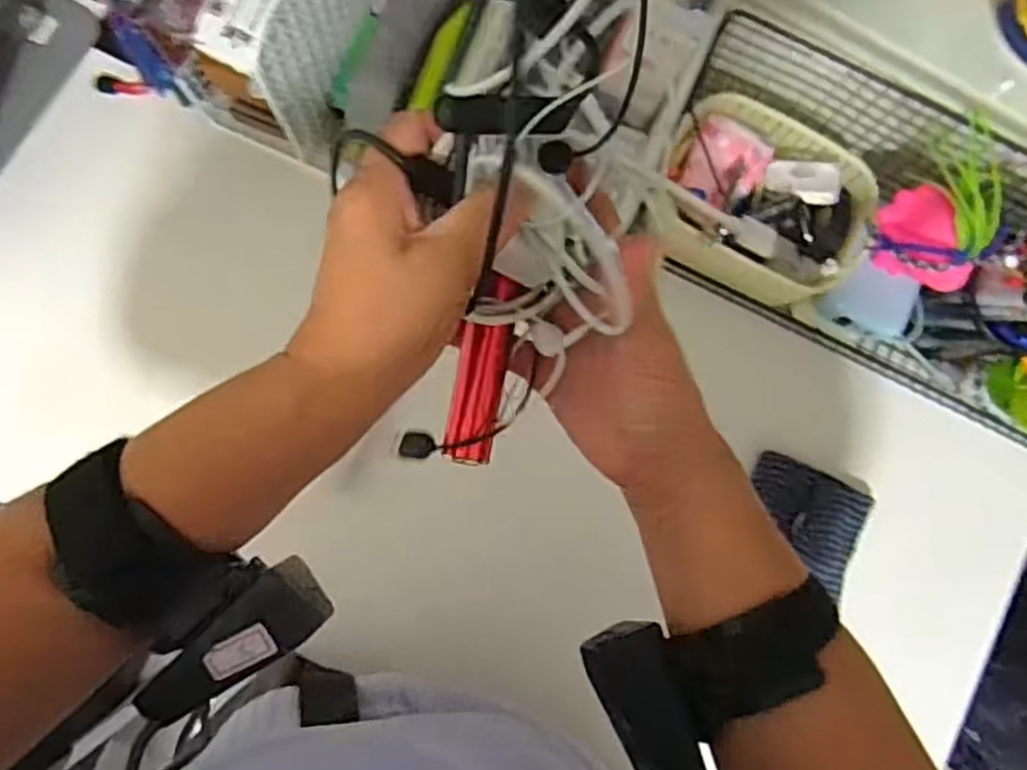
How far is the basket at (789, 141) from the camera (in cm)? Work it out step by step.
Edge pixels: (671, 160), (862, 250)
True size ≈ 15.8 cm
Apparent size = √((862 − 671)² + (250 − 160)²) = 211 px
Focal length ≈ 760 px
Distance from the camera = focal length × true size ÷ apparent size = 760 × 15.8 ÷ 211 = 56.9 cm
